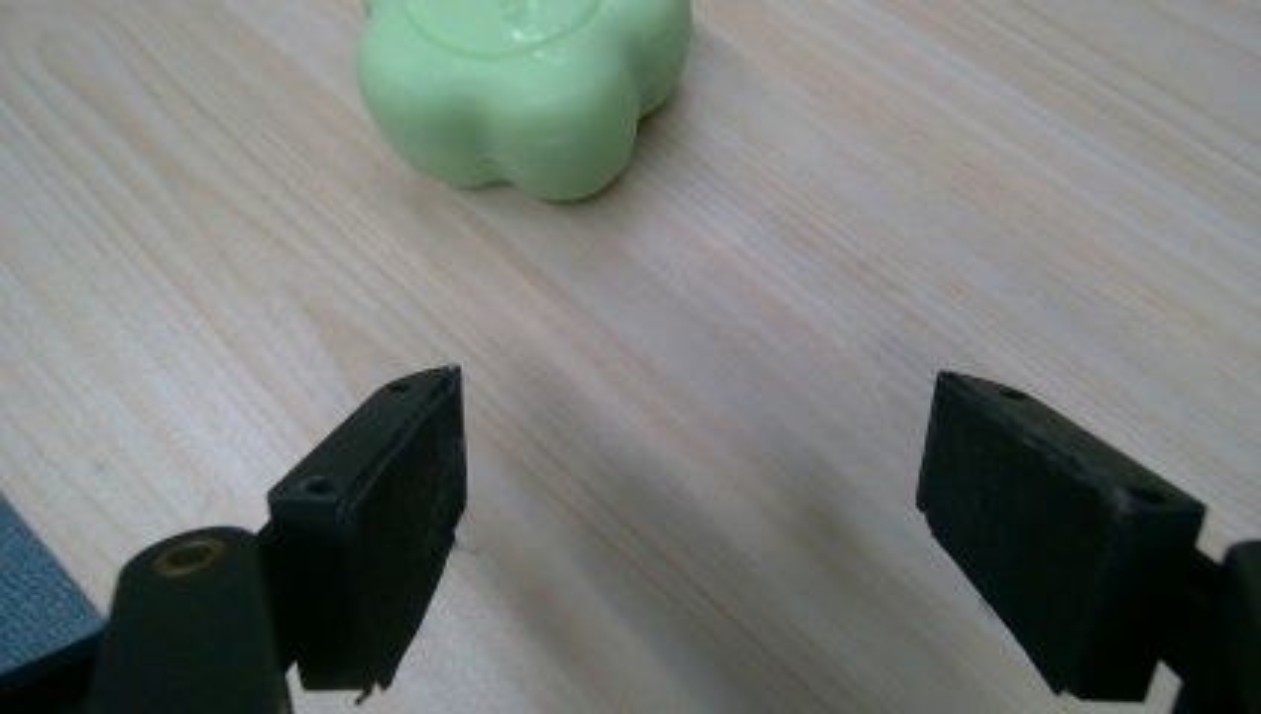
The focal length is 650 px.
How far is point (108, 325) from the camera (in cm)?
13.8
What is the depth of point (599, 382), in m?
0.131
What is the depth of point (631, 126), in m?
0.123
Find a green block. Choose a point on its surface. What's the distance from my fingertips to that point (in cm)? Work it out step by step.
Where the fingertips would meet: pixel (680, 394), depth ≈ 11.2 cm
Green block: pixel (530, 81), depth ≈ 11.0 cm
Forward = object depth − fingertip depth = 11.0 − 11.2 = -0.2 cm
Right of the fingertips ≈ -2.6 cm
Down from the fingertips ≈ -5.3 cm
Straight-line distance = √(forward² + right² + down²) = √((-0.2)² + (-2.6)² + (-5.3)²) = 5.9 cm
